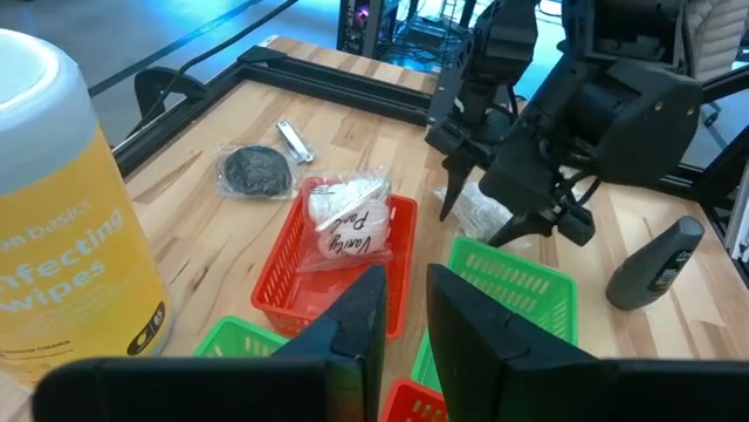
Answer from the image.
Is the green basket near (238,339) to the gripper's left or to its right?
left
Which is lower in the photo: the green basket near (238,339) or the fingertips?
the green basket near (238,339)
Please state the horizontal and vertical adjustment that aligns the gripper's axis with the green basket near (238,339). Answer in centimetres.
10.9 centimetres to the left / 11.9 centimetres down
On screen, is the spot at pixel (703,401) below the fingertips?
yes
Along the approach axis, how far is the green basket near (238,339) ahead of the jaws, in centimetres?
12.5 centimetres
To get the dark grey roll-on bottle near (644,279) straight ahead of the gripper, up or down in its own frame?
down
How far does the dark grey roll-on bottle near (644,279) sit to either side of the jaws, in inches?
9.5 inches to the right
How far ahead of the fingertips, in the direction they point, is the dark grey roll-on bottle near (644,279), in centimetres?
21.8 centimetres
